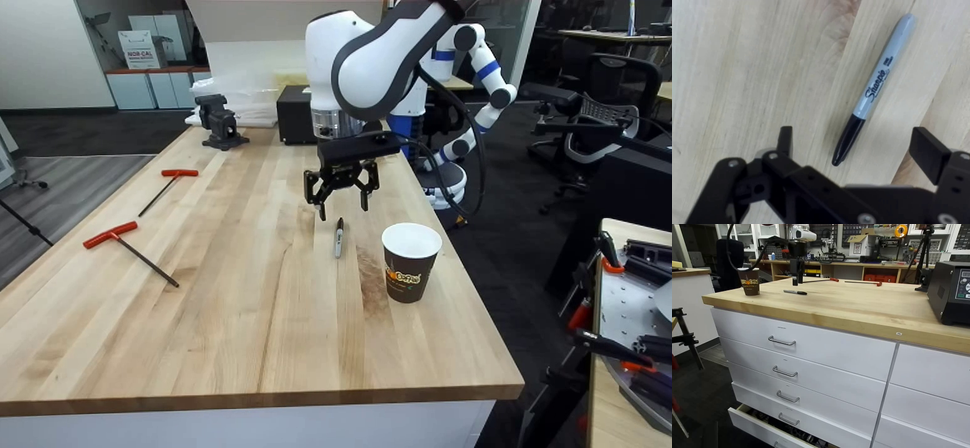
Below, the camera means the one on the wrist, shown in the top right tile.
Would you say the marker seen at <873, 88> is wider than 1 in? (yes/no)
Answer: No
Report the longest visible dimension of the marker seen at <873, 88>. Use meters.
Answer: 0.137 m.
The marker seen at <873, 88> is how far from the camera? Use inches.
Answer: It's about 7.2 in away.
